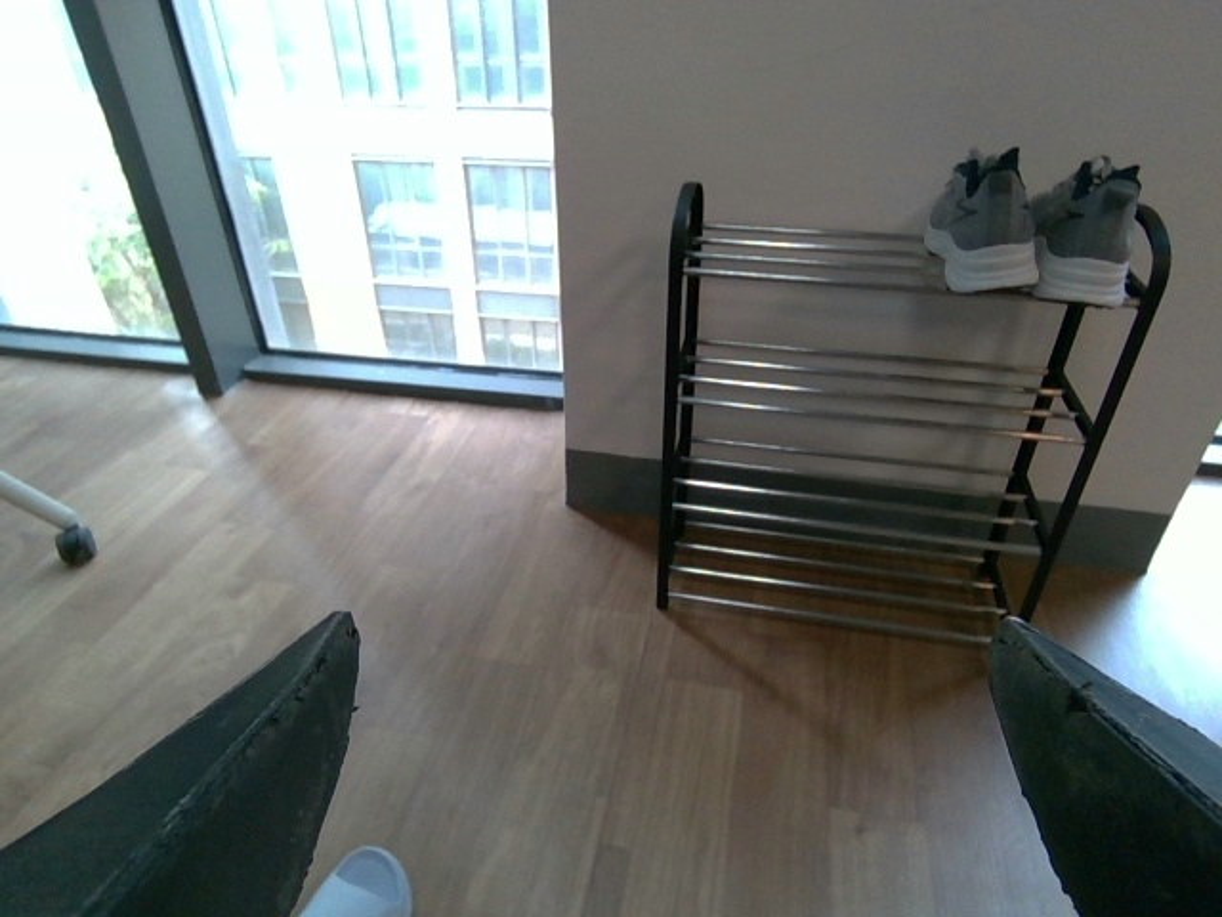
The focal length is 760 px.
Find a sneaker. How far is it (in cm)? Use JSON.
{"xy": [982, 230], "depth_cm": 71.5}
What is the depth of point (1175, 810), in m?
0.07
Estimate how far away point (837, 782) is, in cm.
82.3
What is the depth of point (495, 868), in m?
0.75
